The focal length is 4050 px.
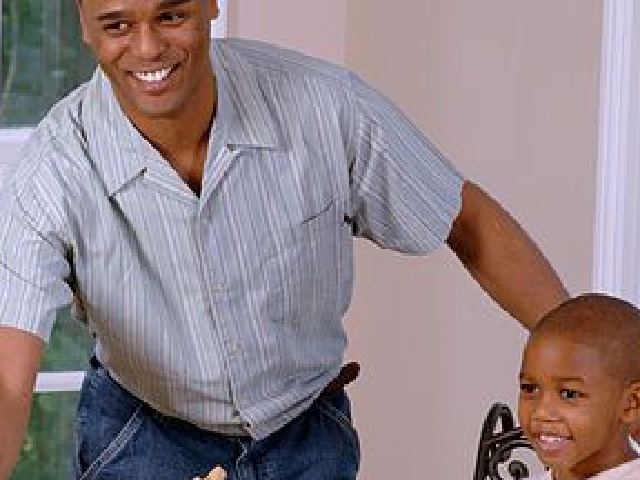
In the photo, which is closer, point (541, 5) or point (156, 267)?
point (156, 267)

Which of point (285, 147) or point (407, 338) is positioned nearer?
point (285, 147)

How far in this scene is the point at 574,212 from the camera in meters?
7.12

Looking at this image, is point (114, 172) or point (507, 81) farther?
point (507, 81)

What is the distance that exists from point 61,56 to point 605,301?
2.44m

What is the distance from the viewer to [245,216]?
215 inches

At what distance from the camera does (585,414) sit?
528 cm

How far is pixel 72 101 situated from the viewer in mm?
5592

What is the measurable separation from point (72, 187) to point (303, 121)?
35 cm

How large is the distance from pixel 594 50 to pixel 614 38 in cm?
14

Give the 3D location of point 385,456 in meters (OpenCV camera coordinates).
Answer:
(0.13, 0.42, 7.87)

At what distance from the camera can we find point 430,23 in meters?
7.67

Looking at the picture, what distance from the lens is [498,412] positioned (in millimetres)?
6214

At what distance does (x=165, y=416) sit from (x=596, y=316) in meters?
0.65

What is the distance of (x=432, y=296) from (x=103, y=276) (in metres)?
2.28

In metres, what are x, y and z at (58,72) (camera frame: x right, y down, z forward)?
(-0.49, -0.31, 7.58)

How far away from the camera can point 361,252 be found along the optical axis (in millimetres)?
7915

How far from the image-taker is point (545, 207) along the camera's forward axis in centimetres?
721

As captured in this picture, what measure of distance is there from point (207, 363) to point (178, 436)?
0.50 feet

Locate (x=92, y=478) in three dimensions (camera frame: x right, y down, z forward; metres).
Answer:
(-0.32, 0.33, 5.63)

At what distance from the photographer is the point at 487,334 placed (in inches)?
294
